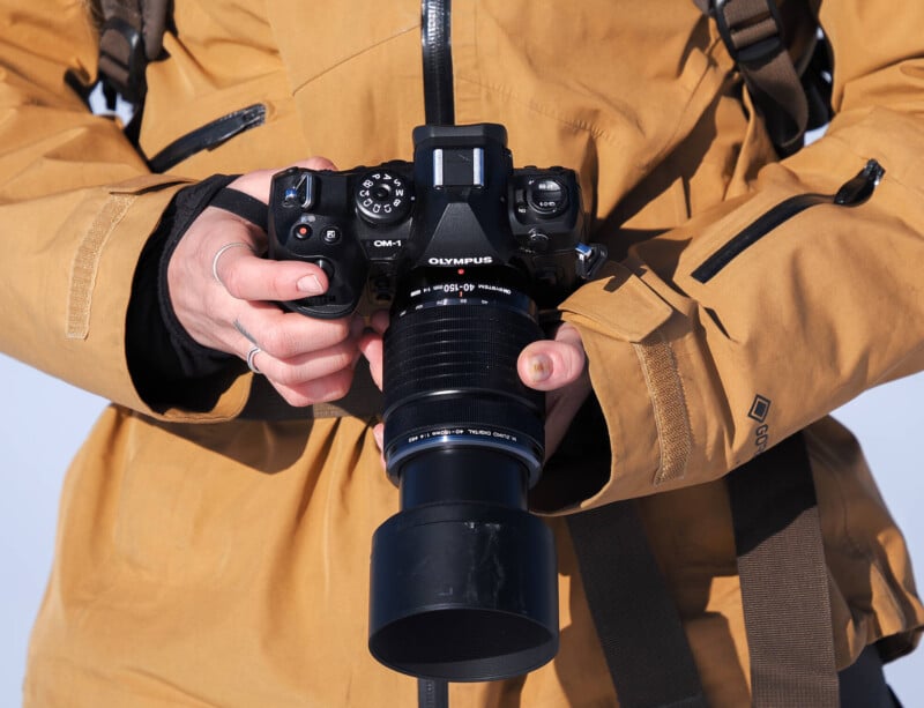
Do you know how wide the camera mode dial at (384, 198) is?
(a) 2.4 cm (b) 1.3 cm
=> (a)
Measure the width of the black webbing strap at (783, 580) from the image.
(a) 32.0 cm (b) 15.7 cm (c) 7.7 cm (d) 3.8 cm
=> (d)
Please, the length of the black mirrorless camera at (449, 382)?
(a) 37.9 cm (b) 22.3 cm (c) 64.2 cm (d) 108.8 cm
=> (b)
